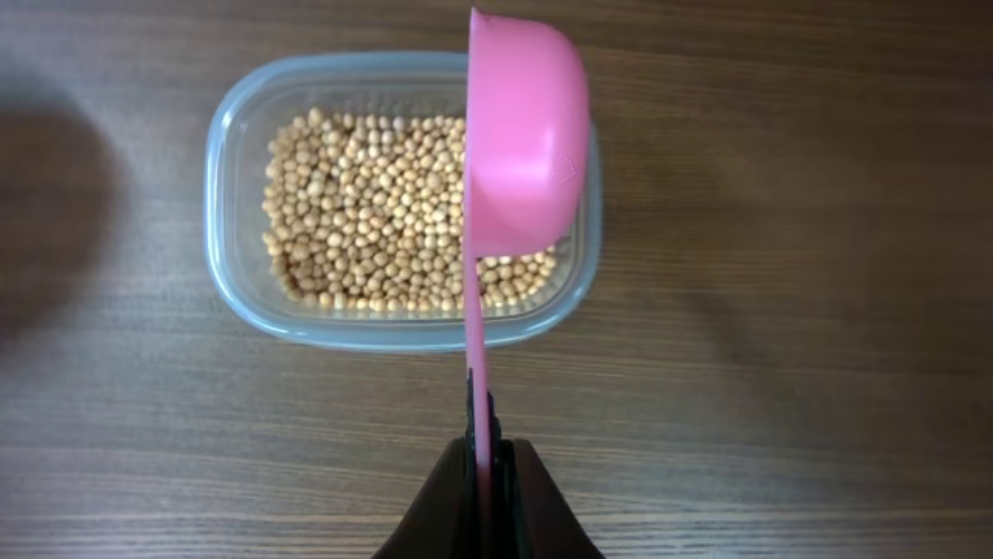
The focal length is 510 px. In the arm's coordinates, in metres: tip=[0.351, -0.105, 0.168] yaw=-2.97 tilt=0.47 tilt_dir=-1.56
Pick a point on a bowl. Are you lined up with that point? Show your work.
Bowl: pixel (405, 84)
Going straight down, the gripper lands at: (464, 352)
Gap right in the picture ≈ -0.028 m
Gap up in the picture ≈ 0.121 m
Picture right, in the arm's axes = (cos(yaw), sin(yaw)) = (cos(-2.97), sin(-2.97)) = (-0.985, -0.171)
Picture up, in the arm's axes = (-sin(yaw), cos(yaw)) = (0.171, -0.985)
Move = gap right × picture right + gap up × picture up = -0.028 × (-0.985, -0.171) + 0.121 × (0.171, -0.985) = (0.048, -0.114) m
Goal = tip + move = (0.351, -0.105) + (0.048, -0.114) = (0.399, -0.219) m
Length of the move = √(0.048² + (-0.114)²) = 0.124 m
Lined up (within 0.02 m)? 0.124 ≥ 0.02, so no
